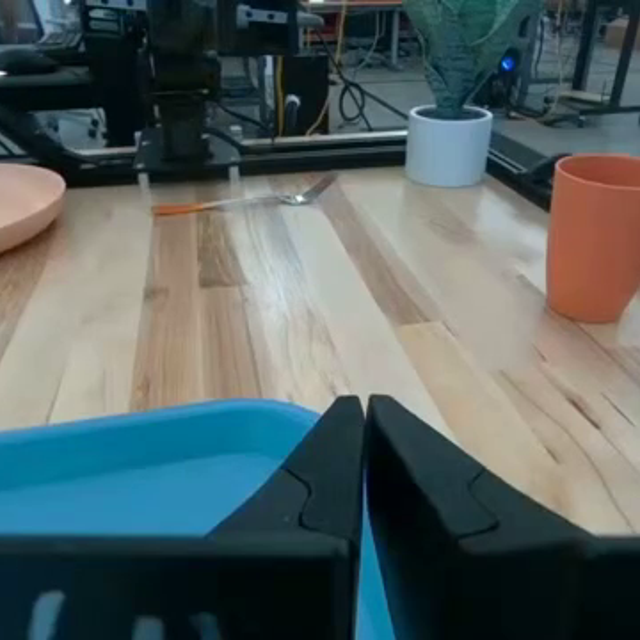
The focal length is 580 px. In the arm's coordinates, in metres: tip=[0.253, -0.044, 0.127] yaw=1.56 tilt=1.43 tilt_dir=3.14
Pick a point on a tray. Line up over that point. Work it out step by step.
Tray: at (146, 473)
Where the gripper would land: below the image
Offset right in the image ≈ -0.093 m
Offset up in the image ≈ 0.133 m
Image right, in the arm's axes = (cos(yaw), sin(yaw)) = (cos(1.56), sin(1.56)) = (0.011, 1.000)
Image up, in the arm's axes = (-sin(yaw), cos(yaw)) = (-1.000, 0.011)
Move = offset right × image right + offset up × image up = -0.093 × (0.011, 1.000) + 0.133 × (-1.000, 0.011) = (-0.134, -0.092) m
Goal = tip + move = (0.253, -0.044) + (-0.134, -0.092) = (0.119, -0.136) m
Distance to move = √((-0.134)² + (-0.092)²) = 0.163 m
Lined up before moving (within 0.02 m)? 0.163 ≥ 0.02, so no
